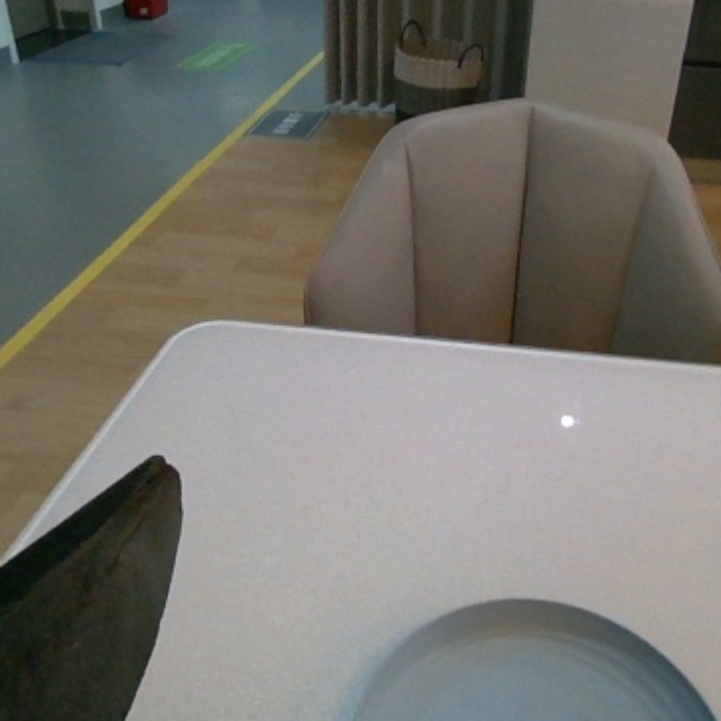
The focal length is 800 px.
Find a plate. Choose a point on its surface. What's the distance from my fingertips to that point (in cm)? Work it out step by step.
Where the fingertips would meet: pixel (500, 490), depth ≈ 10.2 cm
Plate: pixel (532, 712), depth ≈ 45.4 cm
Ahead = object depth − fingertip depth = 45.4 − 10.2 = 35.2 cm
Right of the fingertips ≈ 4.9 cm
Down from the fingertips ≈ 20.2 cm
Straight-line distance = √(ahead² + right² + down²) = √(35.2² + 4.9² + 20.2²) = 40.9 cm
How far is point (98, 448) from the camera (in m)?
0.673
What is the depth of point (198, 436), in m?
0.689
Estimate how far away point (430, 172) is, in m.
0.897
